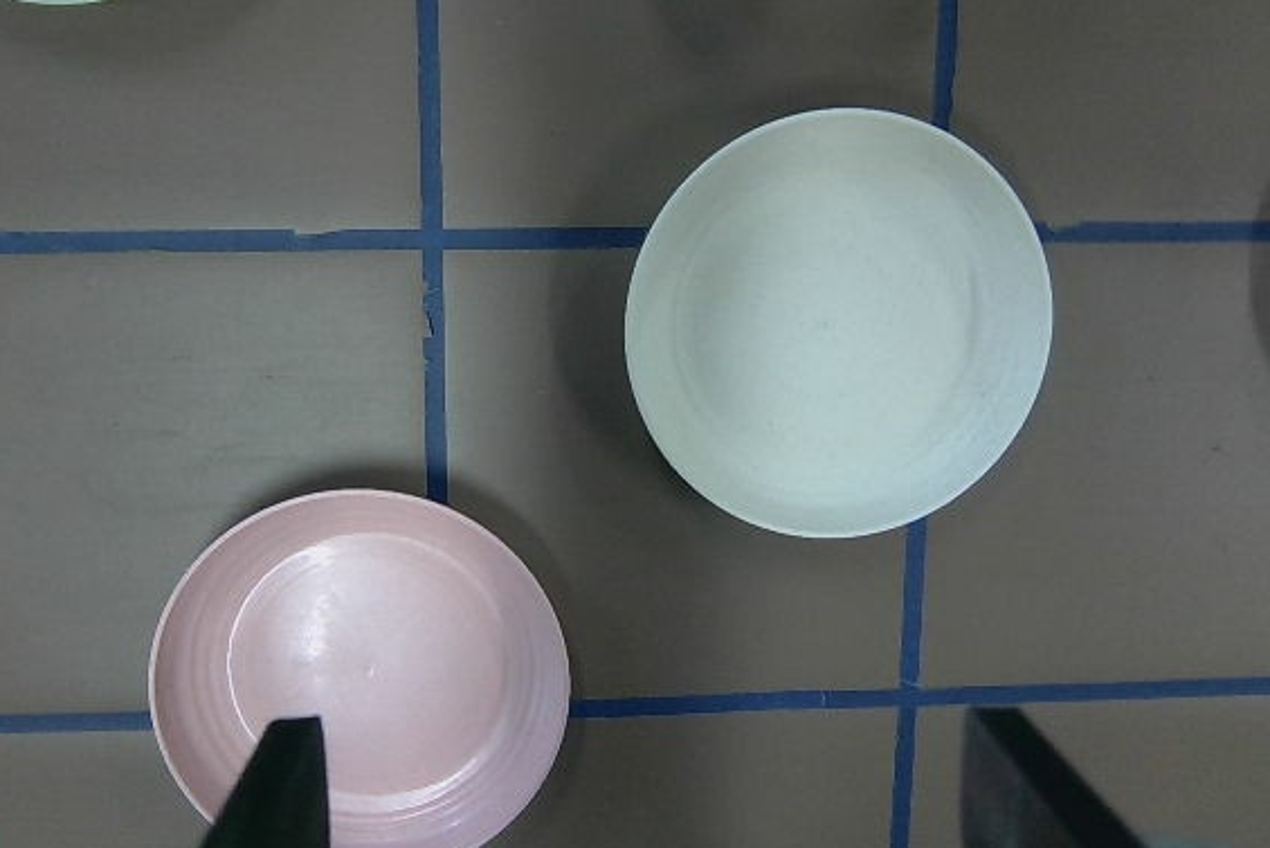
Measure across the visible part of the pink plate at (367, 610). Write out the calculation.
Actual size ~ 20.7 cm
Edge pixels: (177, 590), (547, 769)
Apparent size = sqrt((547 - 177)**2 + (769 - 590)**2) = 411 px
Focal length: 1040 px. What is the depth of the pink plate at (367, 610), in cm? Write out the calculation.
Distance from the camera = focal length * actual size / apparent size = 1040 * 20.7 / 411 = 52.4 cm
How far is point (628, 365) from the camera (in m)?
0.50
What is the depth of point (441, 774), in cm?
54.6
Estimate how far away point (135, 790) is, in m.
0.54
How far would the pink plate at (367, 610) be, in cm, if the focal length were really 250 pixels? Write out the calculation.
Distance from the camera = focal length * actual size / apparent size = 250 * 20.7 / 411 = 12.6 cm
